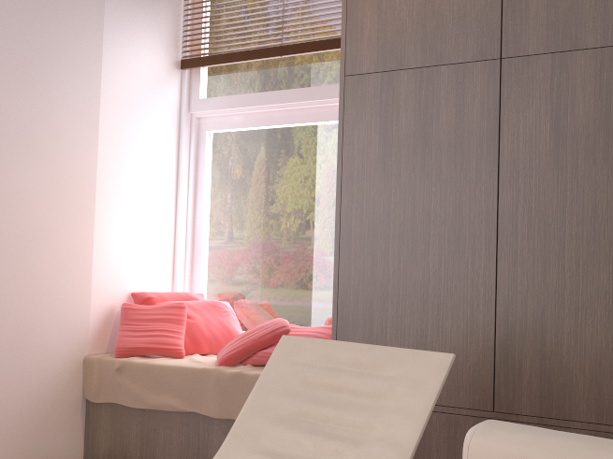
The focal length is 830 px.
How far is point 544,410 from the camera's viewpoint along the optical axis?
293 cm

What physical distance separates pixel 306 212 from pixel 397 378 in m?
2.12

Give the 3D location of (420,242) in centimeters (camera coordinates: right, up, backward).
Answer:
(45, -5, -323)

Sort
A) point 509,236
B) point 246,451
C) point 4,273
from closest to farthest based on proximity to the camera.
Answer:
point 246,451 → point 509,236 → point 4,273

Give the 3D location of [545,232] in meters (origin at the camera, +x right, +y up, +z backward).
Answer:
(0.86, -0.01, -2.97)

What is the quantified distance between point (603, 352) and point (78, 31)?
2902 mm

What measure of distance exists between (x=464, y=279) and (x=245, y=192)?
1.80m

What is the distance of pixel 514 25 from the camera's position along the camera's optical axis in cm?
308

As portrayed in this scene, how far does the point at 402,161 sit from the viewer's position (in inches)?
130

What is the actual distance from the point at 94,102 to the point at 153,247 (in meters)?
0.85

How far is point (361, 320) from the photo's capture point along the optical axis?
11.0 feet

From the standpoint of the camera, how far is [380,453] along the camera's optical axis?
2.20m

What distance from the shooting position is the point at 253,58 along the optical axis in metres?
4.44

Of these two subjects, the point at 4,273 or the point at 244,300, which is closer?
the point at 4,273

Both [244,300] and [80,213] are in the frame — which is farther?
[244,300]

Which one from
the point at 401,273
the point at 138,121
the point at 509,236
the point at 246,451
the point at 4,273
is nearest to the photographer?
the point at 246,451

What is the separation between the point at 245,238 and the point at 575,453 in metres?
3.59

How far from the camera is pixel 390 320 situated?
3277 millimetres

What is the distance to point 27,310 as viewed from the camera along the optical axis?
395 cm

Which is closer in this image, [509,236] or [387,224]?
[509,236]

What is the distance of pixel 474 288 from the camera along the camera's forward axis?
3096 mm

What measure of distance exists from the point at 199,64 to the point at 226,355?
174 cm

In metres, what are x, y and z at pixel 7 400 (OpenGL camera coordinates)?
(-1.38, -0.79, -3.88)
